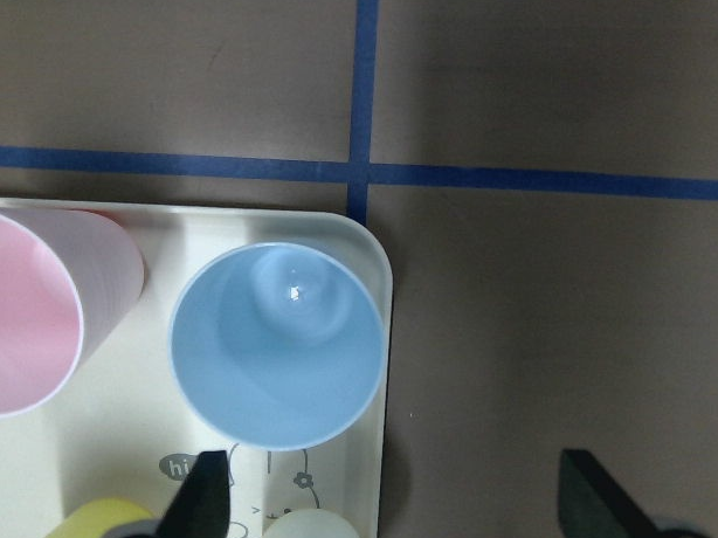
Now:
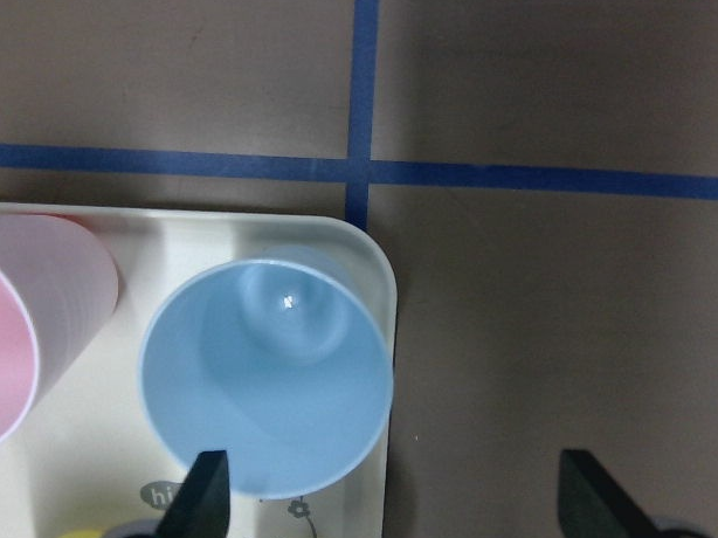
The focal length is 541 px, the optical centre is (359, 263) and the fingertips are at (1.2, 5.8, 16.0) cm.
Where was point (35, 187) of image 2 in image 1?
[71, 187]
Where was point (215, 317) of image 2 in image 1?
[231, 300]
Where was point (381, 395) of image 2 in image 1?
[376, 364]
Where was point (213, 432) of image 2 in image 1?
[230, 398]
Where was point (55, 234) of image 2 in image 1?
[90, 227]
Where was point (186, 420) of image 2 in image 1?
[207, 387]
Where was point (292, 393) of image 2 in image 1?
[299, 367]
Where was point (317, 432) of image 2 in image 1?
[320, 399]
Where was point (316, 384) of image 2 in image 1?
[320, 359]
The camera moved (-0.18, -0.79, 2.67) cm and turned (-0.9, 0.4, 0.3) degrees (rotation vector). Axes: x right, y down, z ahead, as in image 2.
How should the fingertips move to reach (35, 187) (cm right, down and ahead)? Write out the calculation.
Same point in image 1: (71, 187)
Lens distortion: small
With the camera's turn undone = (71, 187) rotated by (0.9, -0.4, -0.3) degrees = (65, 180)
Disparity in x = 65 − 35 = 30 px
Pixels from centre = 65 − 359 = -294 px
Depth = (focal length × move right − pixels from centre × move ahead) ÷ disparity = (541 × (-0.18) − (-294) × 2.67) ÷ 30 = (-97.38 − (-784.98)) ÷ 30 = 687.6 ÷ 30 = 22.9 cm
Right of the camera = (x − centre x) × depth ÷ focal length = (35 − 359) × 22.9 ÷ 541 = -13.7 cm
Down from the camera = (y − centre y) × depth ÷ focal length = (187 − 263) × 22.9 ÷ 541 = -3.2 cm
From the fingertips = (right, down, depth) − fingertips = (-13.7, -3.2, 22.9) − (1.2, 5.8, 16.0) = (-14.9, -9.0, 6.9) cm
Between the fingers? no
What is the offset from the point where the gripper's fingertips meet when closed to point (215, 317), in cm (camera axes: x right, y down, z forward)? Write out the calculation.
Same point in image 1: (231, 300)
Lens distortion: small
With the camera's turn undone = (231, 300) rotated by (0.9, -0.4, -0.3) degrees = (227, 292)
Disparity in y = 292 − 317 = -25 px
Pixels from centre = 292 − 263 = 29 px
Depth = (focal length × move down − pixels from centre × move ahead) ÷ disparity = (541 × (-0.79) − 29 × 2.67) ÷ (-25) = (-427.39 − 77.43) ÷ (-25) = -504.82 ÷ (-25) = 20.2 cm
Right of the camera = (x − centre x) × depth ÷ focal length = (215 − 359) × 20.2 ÷ 541 = -5.4 cm
Down from the camera = (y − centre y) × depth ÷ focal length = (317 − 263) × 20.2 ÷ 541 = 2.0 cm
From the fingertips = (right, down, depth) − fingertips = (-5.4, 2.0, 20.2) − (1.2, 5.8, 16.0) = (-6.6, -3.8, 4.2) cm
Between the fingers? no
